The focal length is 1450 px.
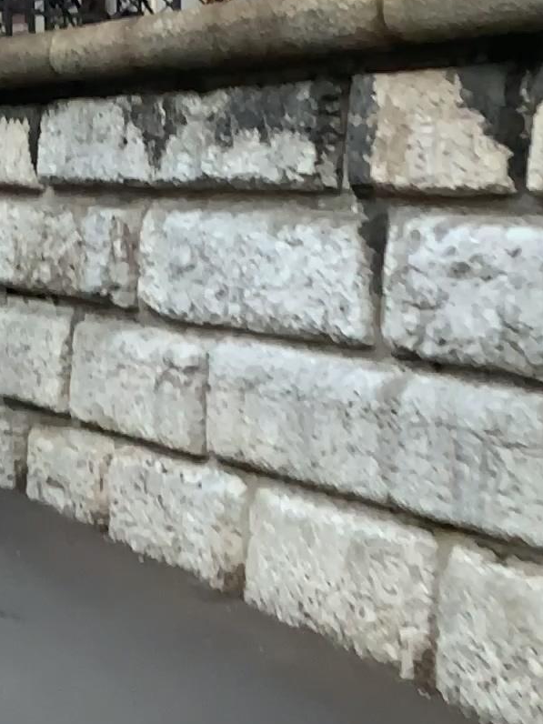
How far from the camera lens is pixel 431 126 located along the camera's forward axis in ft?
12.8

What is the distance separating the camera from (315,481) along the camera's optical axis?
14.0 ft

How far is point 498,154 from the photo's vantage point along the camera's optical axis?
369 cm

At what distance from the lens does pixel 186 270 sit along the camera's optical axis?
4.85m

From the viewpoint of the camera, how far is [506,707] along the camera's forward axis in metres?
3.66

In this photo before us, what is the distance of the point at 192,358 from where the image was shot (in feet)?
15.8

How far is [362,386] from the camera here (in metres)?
4.11

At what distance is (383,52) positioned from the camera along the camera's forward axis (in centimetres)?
404

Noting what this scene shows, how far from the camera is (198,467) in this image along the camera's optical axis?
189 inches

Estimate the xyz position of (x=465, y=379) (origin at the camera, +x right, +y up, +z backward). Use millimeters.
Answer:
(503, -45, -3761)
